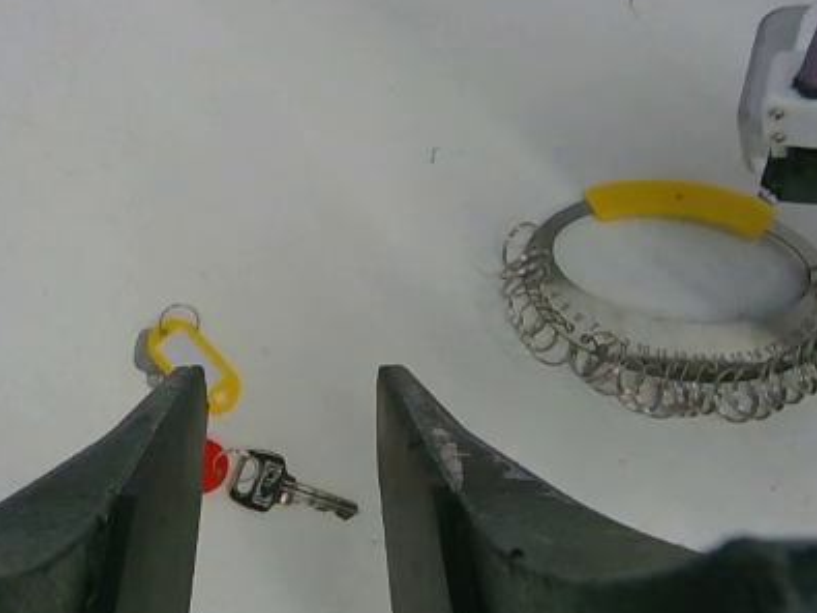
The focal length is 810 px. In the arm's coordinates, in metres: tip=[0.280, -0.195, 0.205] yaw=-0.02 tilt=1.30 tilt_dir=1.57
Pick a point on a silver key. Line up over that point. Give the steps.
Silver key: at (261, 485)
Spot straight below the gripper: (325, 521)
Error right in the picture ≈ -0.025 m
Error up in the picture ≈ 0.013 m
Picture right, in the arm's axes = (cos(yaw), sin(yaw)) = (cos(-0.02), sin(-0.02)) = (1.000, -0.020)
Picture up, in the arm's axes = (-sin(yaw), cos(yaw)) = (0.020, 1.000)
Move = error right · picture right + error up · picture up = -0.025 · (1.000, -0.020) + 0.013 · (0.020, 1.000) = (-0.025, 0.013) m
Goal = tip + move = (0.280, -0.195) + (-0.025, 0.013) = (0.255, -0.182) m
Length of the move = √((-0.025)² + 0.013²) = 0.028 m
Lined up before the move (within 0.02 m)? 0.028 ≥ 0.02, so no
